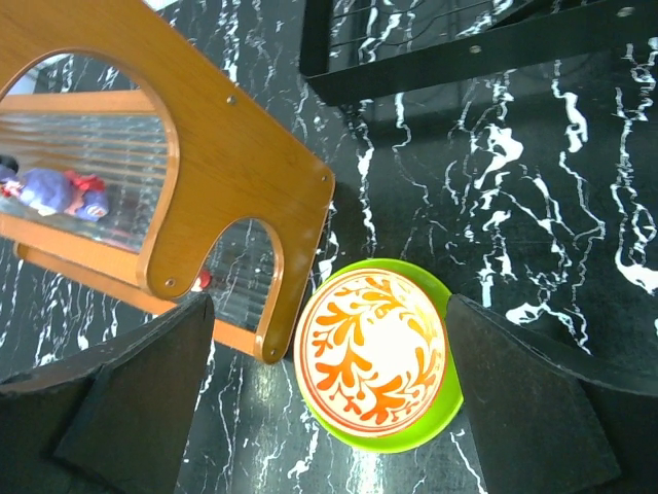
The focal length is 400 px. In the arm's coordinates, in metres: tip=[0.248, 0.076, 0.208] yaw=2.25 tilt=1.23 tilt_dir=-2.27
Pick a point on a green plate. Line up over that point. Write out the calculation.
Green plate: at (444, 409)
Going straight down, the gripper lands at: (435, 339)
Offset right in the image ≈ -0.001 m
Offset up in the image ≈ -0.046 m
Image right, in the arm's axes = (cos(yaw), sin(yaw)) = (cos(2.25), sin(2.25)) = (-0.628, 0.778)
Image up, in the arm's axes = (-sin(yaw), cos(yaw)) = (-0.778, -0.628)
Move = offset right × image right + offset up × image up = -0.001 × (-0.628, 0.778) + (-0.046) × (-0.778, -0.628) = (0.036, 0.028) m
Target = tip + move = (0.248, 0.076) + (0.036, 0.028) = (0.284, 0.104) m
Distance to move = √(0.036² + 0.028²) = 0.046 m
Lined up already (within 0.02 m)? 0.046 ≥ 0.02, so no
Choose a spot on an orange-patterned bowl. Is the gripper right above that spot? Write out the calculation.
Orange-patterned bowl: at (371, 344)
Going straight down, the gripper lands at: (435, 339)
Offset right in the image ≈ -0.057 m
Offset up in the image ≈ 0.001 m
Image right, in the arm's axes = (cos(yaw), sin(yaw)) = (cos(2.25), sin(2.25)) = (-0.628, 0.778)
Image up, in the arm's axes = (-sin(yaw), cos(yaw)) = (-0.778, -0.628)
Move = offset right × image right + offset up × image up = -0.057 × (-0.628, 0.778) + 0.001 × (-0.778, -0.628) = (0.035, -0.045) m
Target = tip + move = (0.248, 0.076) + (0.035, -0.045) = (0.283, 0.031) m
Distance to move = √(0.035² + (-0.045)²) = 0.057 m
Lined up (within 0.02 m)? 0.057 ≥ 0.02, so no
